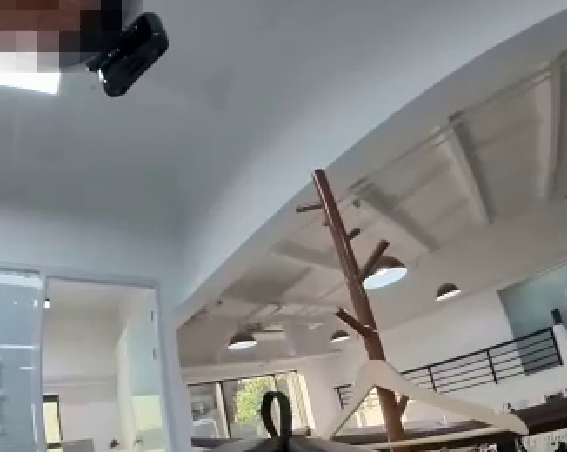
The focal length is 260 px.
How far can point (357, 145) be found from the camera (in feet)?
4.010

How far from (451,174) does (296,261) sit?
2.916 m

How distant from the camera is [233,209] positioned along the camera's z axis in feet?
6.335

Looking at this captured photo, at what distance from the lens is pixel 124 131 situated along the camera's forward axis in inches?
96.36

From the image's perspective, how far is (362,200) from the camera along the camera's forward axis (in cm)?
381.8

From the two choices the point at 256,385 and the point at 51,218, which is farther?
the point at 256,385

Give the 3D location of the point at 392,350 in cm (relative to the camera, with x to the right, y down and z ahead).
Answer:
(291.7, 313.7, 606.1)

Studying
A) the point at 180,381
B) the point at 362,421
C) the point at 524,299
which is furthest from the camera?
the point at 362,421

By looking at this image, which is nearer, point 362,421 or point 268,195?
point 268,195

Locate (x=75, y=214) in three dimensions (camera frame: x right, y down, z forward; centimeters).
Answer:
(-191.9, -21.8, 216.0)

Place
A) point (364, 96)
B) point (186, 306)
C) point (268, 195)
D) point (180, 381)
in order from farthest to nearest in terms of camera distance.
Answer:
point (186, 306)
point (180, 381)
point (268, 195)
point (364, 96)

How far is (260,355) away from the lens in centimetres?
545.4

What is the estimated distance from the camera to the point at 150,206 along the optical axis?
8.942ft

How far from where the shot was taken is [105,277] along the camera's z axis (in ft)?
6.601

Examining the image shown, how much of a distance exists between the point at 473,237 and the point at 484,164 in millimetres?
1941

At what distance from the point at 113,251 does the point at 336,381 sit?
6.925 meters

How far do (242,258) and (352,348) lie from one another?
615.3 cm

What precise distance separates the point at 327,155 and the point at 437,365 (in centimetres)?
623.2

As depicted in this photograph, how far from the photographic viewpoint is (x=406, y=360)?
224.82 inches

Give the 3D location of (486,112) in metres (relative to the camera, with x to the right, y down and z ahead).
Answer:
(2.538, -1.634, 2.979)

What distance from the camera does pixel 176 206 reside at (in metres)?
2.938

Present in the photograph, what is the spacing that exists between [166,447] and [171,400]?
0.408 m

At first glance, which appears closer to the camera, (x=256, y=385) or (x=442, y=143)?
(x=442, y=143)
